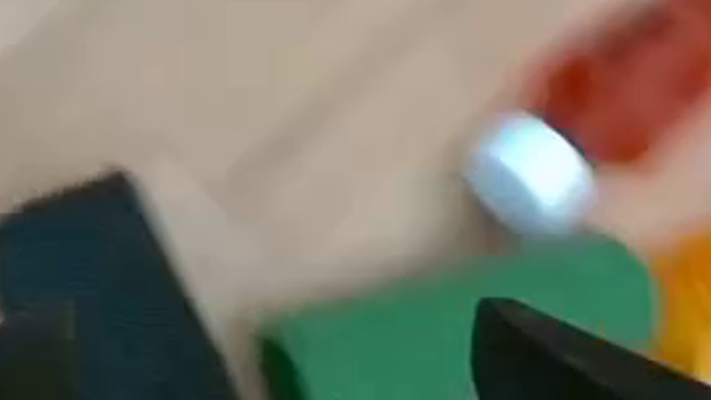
(1) distance camera pixel <164, 261>
Report lengths in centimetres.
Solution: Pixel <164, 261> appears at a camera distance of 19.9 centimetres.
(2) Please report the distance between the lens and pixel <691, 146>. Report lengths in centimetres.
Solution: The range from the camera to pixel <691, 146> is 30.1 centimetres.
(3) Does pixel <93, 288> or pixel <327, 140> sit farther from the camera?
Solution: Of pixel <93, 288> and pixel <327, 140>, the one sitting further away is pixel <327, 140>.
(4) What distance is pixel <659, 77> from the camera at? Report lengths in centimetres.
Solution: The range from the camera to pixel <659, 77> is 26.6 centimetres.
(5) Report the point-to-point distance between pixel <327, 140> and pixel <164, 261>. Report lengths in centimetres.
Solution: The vector from pixel <327, 140> to pixel <164, 261> has a length of 7.2 centimetres.
(6) Estimate the camera's range to pixel <659, 325>. Report lengths in centimetres.
Solution: The distance from the camera to pixel <659, 325> is 26.1 centimetres.
